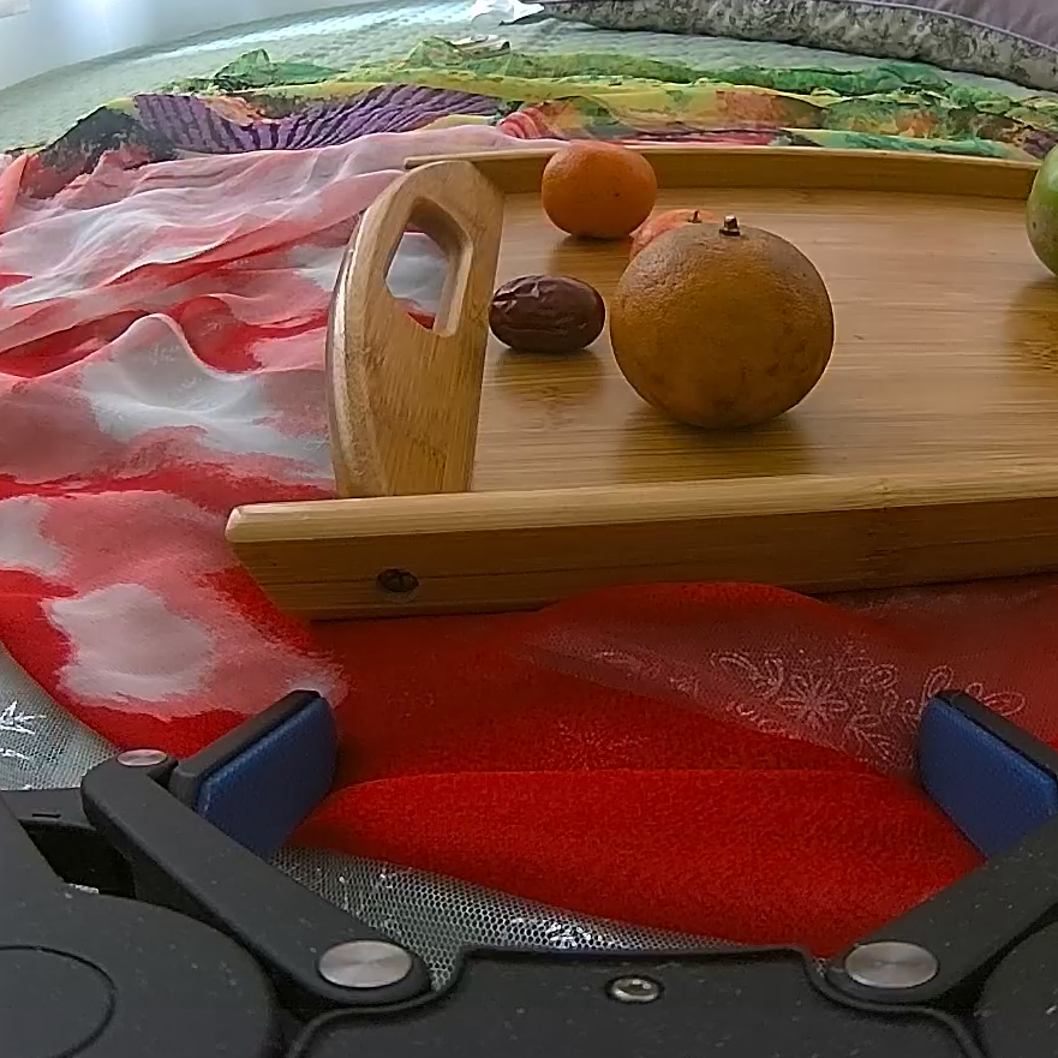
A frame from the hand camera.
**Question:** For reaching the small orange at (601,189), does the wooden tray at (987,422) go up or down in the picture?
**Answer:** Up

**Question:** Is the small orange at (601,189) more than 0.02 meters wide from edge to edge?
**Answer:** Yep

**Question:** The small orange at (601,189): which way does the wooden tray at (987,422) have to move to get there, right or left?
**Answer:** Left

